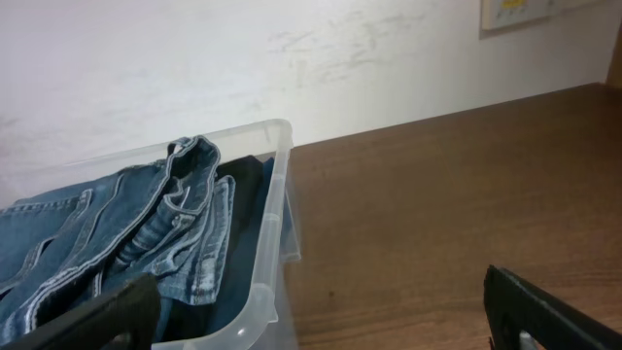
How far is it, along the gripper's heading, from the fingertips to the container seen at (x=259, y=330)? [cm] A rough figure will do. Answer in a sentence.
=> The along-axis distance from the fingertips to the container seen at (x=259, y=330) works out to 3 centimeters.
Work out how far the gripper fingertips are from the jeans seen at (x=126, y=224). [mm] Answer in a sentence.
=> The gap between the jaw tips and the jeans seen at (x=126, y=224) is about 188 millimeters.
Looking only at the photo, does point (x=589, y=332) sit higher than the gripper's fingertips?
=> No.
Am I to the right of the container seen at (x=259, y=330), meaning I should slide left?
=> yes
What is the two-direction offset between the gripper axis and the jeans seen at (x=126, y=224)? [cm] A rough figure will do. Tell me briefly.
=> Move 13 centimeters left and 6 centimeters down.
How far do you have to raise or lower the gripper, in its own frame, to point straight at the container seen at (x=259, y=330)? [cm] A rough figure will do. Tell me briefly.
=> Shift 6 centimeters down.
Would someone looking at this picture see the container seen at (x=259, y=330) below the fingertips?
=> Yes.
